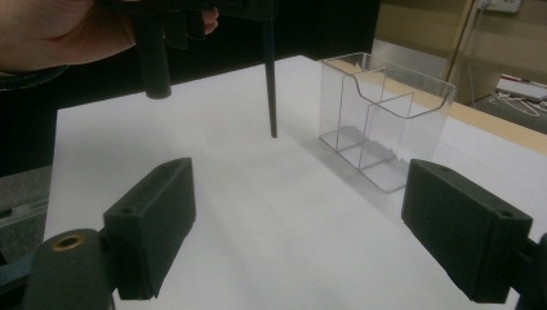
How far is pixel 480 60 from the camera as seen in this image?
55.29 inches

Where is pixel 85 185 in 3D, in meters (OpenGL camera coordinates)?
(-0.208, -0.034, -0.310)

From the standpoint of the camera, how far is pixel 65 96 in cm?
102.5

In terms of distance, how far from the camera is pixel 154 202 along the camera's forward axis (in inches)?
2.77

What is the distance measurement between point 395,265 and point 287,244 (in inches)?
3.39

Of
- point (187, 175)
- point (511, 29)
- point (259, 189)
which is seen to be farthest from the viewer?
point (511, 29)

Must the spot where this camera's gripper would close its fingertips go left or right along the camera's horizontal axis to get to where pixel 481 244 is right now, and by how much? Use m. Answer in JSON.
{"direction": "right", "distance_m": 0.035}

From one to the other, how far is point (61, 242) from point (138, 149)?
1.076 ft

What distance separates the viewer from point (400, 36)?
5.420 ft

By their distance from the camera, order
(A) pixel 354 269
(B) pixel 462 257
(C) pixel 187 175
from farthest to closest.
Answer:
1. (A) pixel 354 269
2. (C) pixel 187 175
3. (B) pixel 462 257

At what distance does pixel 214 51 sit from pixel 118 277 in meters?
1.024

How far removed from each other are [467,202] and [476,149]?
1.112ft

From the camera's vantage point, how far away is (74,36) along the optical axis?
0.225 meters

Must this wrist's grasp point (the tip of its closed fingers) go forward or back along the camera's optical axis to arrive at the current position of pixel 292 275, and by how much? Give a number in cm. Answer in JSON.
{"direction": "forward", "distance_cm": 10.1}

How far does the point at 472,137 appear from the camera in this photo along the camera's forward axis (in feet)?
1.162

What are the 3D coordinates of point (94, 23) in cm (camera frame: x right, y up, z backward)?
(-14.7, 10.8, -22.9)

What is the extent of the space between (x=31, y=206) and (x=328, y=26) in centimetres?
148.0

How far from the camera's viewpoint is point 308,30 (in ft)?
3.847

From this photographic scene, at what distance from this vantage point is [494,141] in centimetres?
34.6

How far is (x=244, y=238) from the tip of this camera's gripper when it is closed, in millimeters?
150

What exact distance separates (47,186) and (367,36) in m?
1.653

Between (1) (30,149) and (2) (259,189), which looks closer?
(2) (259,189)

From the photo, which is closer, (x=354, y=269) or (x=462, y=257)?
(x=462, y=257)

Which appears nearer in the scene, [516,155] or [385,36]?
[516,155]

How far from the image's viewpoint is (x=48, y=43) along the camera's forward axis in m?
0.222

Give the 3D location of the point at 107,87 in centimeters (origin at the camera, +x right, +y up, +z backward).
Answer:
(-60.0, 24.6, -101.3)

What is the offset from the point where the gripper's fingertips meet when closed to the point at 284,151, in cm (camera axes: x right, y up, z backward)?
(0.5, 1.0, -23.4)
